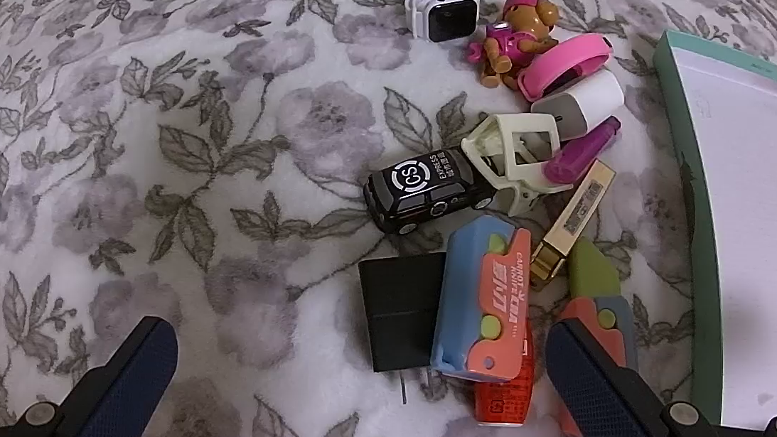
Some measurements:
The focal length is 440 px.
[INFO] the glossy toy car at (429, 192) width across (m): 0.034
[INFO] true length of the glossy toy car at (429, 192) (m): 0.060
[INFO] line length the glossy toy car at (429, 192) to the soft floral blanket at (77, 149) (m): 0.249
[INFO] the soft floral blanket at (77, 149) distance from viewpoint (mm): 270
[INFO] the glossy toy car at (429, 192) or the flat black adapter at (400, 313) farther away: glossy toy car
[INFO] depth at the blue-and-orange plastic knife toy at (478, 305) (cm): 16.3
